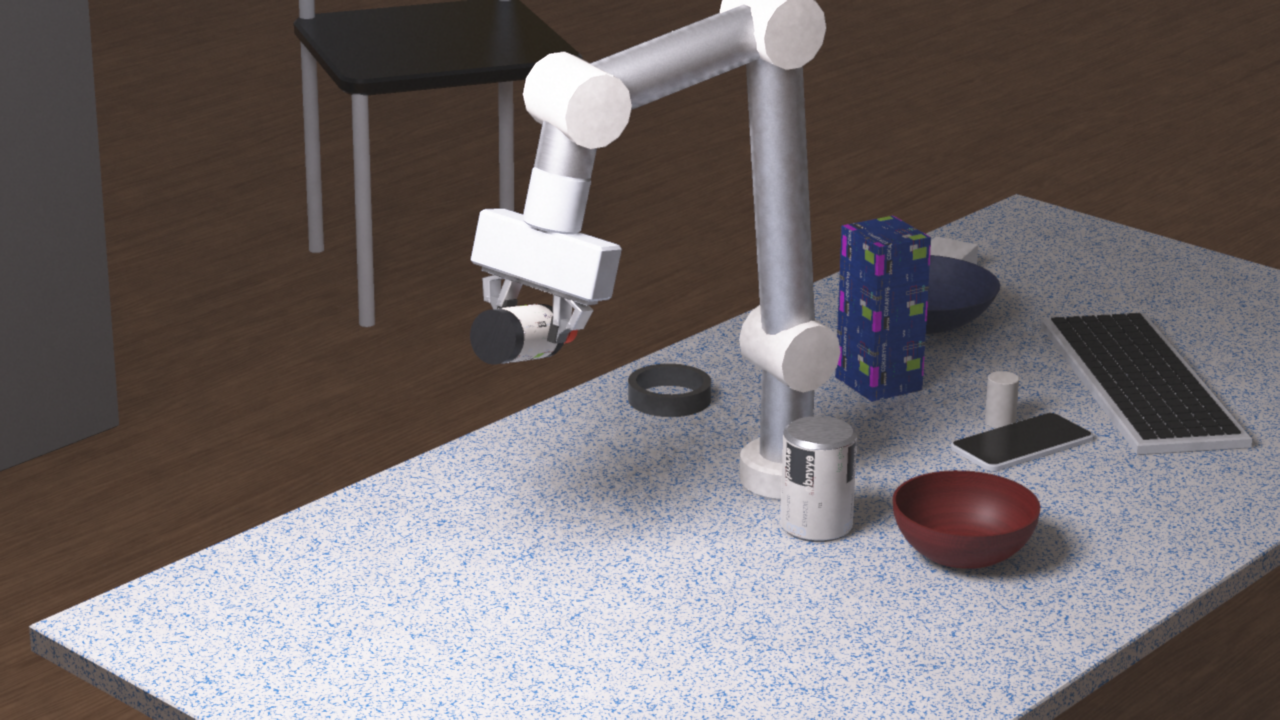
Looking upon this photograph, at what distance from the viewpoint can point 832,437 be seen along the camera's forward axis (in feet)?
8.913

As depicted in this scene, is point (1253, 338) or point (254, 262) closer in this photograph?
point (1253, 338)

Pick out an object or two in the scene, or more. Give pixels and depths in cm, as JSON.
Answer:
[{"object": "bottle", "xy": [514, 334], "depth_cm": 256.1}, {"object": "box", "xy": [882, 307], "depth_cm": 301.8}]

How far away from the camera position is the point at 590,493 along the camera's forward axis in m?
2.842

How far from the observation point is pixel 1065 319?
324.3 centimetres

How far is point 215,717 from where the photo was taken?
7.955 feet

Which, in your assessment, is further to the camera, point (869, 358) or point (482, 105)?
point (482, 105)

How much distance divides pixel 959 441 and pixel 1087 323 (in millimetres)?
365

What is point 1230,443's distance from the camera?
9.685 ft

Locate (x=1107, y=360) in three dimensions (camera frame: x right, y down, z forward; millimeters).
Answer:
(540, 1, 3136)

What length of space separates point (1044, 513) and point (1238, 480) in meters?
0.233

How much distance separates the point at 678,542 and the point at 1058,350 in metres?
0.670

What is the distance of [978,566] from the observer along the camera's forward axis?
8.778 ft

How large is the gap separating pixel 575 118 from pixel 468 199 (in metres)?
2.910

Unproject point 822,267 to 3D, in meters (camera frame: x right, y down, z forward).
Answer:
(0.344, -0.174, 5.117)

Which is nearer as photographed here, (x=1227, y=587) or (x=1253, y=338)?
(x=1227, y=587)

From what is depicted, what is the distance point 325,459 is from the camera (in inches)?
170.70

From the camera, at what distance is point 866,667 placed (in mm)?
2518
